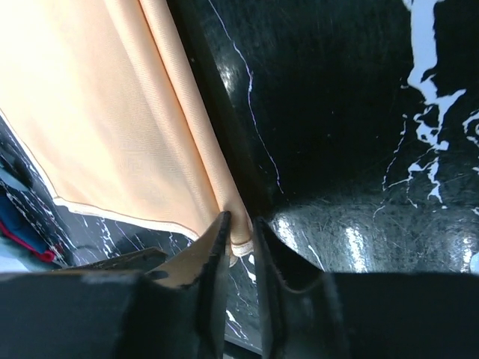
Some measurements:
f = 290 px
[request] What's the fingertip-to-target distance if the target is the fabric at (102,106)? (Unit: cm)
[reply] 10.8
